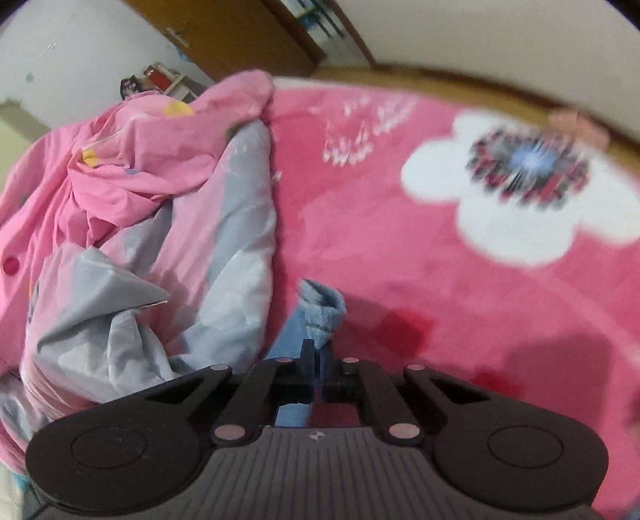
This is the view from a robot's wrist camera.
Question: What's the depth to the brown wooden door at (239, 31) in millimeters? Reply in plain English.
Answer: It's about 1180 millimeters away.

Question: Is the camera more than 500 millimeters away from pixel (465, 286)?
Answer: No.

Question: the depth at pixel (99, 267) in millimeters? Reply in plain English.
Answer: 232 millimeters from the camera.

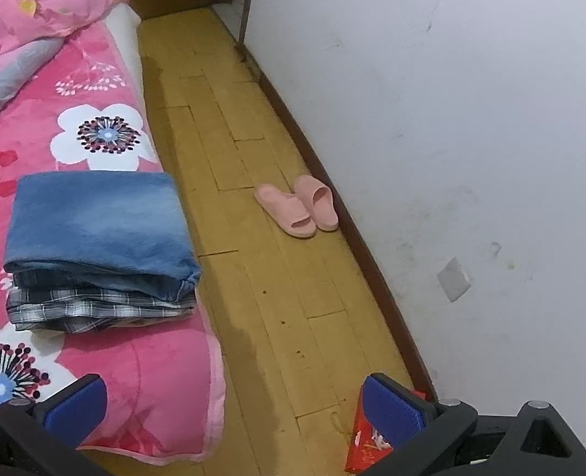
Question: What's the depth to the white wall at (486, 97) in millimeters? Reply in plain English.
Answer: It's about 785 millimeters away.

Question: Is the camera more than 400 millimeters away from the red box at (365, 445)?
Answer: Yes.

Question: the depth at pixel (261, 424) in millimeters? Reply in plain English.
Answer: 941 millimeters from the camera.

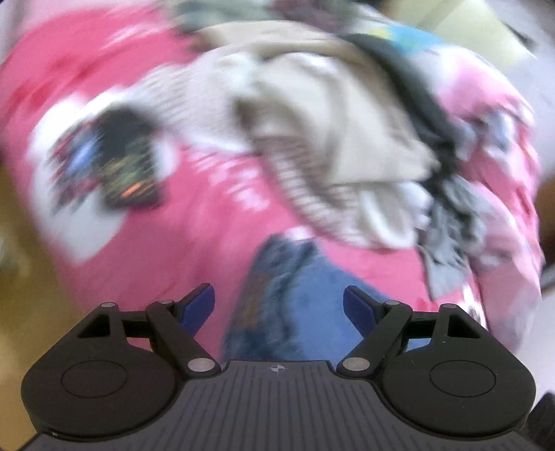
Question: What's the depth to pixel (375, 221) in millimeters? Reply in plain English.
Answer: It's about 391 millimeters away.

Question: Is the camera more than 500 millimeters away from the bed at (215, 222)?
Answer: No.

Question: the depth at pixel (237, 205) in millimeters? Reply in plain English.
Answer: 317 millimeters from the camera.

